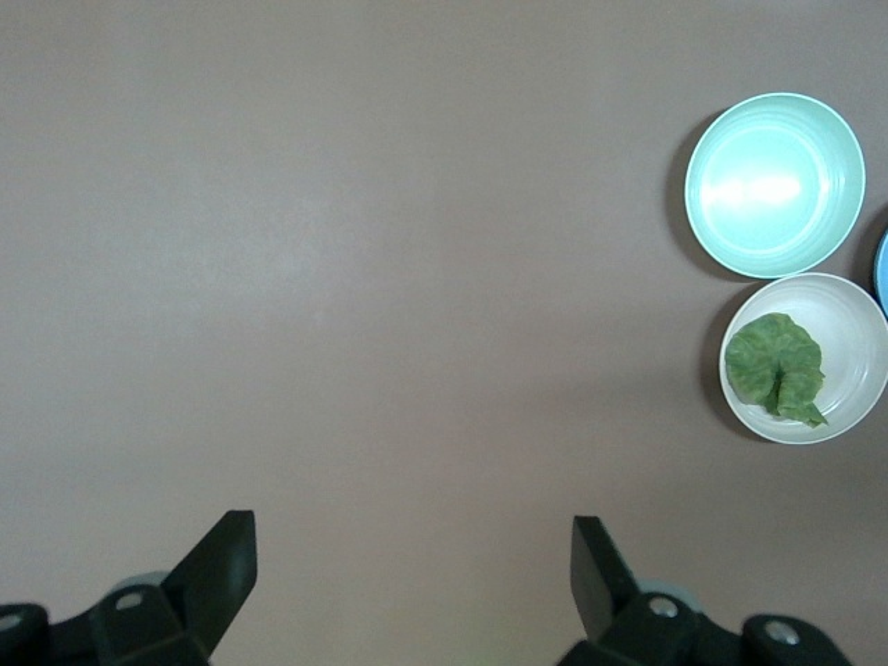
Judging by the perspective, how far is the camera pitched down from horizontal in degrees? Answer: 84
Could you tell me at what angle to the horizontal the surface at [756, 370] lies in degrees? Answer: 6
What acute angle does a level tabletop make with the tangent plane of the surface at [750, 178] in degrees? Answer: 1
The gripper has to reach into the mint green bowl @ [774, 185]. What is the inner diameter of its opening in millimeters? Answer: 185
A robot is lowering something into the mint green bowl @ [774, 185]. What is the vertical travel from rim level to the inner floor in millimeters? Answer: 16
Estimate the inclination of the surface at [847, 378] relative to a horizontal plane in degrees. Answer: 5
